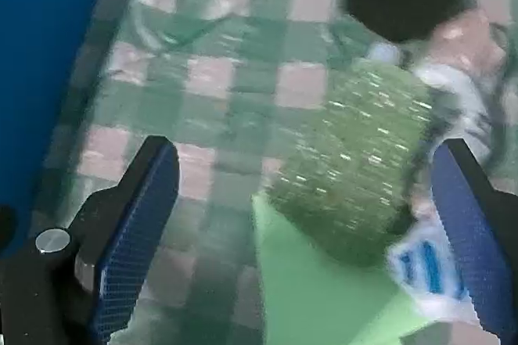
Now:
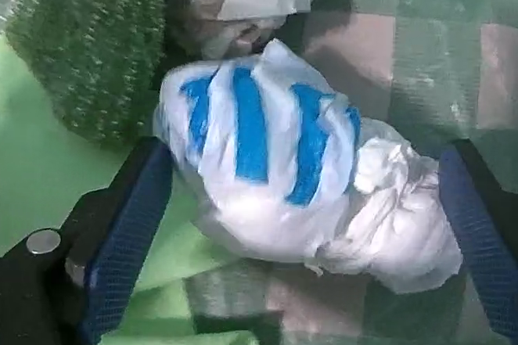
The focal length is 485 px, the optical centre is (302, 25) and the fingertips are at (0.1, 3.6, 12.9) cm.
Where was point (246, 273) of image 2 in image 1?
[437, 330]
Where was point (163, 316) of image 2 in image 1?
out of view
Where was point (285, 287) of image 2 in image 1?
[459, 335]
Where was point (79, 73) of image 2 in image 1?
[340, 224]
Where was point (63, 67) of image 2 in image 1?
[326, 220]
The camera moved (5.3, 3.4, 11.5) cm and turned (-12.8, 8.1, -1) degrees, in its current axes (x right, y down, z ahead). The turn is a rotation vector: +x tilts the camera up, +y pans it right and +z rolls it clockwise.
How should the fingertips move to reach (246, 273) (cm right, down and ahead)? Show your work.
In image 1: (437, 330)
Lens distortion: too large to triangulate
Estimated depth ~ 13.3 cm
Right of the camera ~ -1.7 cm
Down from the camera ~ 7.5 cm
Offset = (right, down, depth) - fingertips = (-1.7, 7.5, 13.3) - (0.1, 3.6, 12.9) = (-1.8, 3.9, 0.4) cm
Between the fingers? no
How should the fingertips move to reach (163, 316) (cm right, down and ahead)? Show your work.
In image 1: out of view, so can't triangulate
Estimated depth ~ 12.6 cm
Right of the camera ~ -4.3 cm
Down from the camera ~ 9.0 cm
Offset = (right, down, depth) - fingertips = (-4.3, 9.0, 12.6) - (0.1, 3.6, 12.9) = (-4.4, 5.4, -0.3) cm
Between the fingers? no
